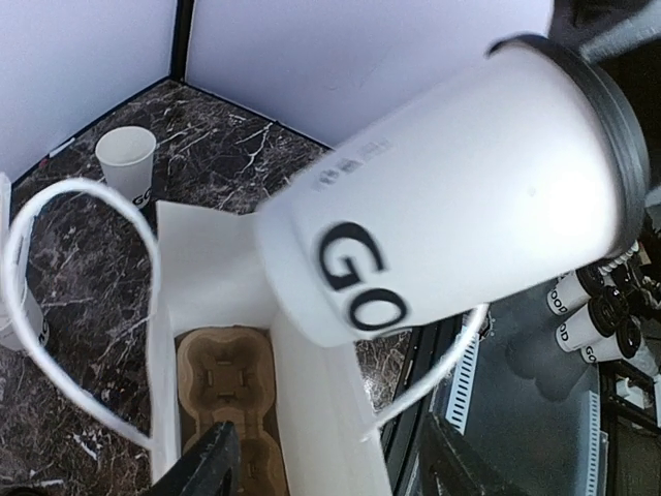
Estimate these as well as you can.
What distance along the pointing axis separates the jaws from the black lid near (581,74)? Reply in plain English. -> Projected onto the approach axis, the distance from the fingertips to the black lid near (581,74) comes to 22 millimeters.
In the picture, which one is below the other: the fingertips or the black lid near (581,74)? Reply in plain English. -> The fingertips appear below the black lid near (581,74) in the picture.
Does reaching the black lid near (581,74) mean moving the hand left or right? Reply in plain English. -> To line up with the black lid near (581,74), the gripper must shift right.
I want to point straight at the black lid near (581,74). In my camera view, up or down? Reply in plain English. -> Seen from the hand camera, aiming at the black lid near (581,74) calls for a shift up.
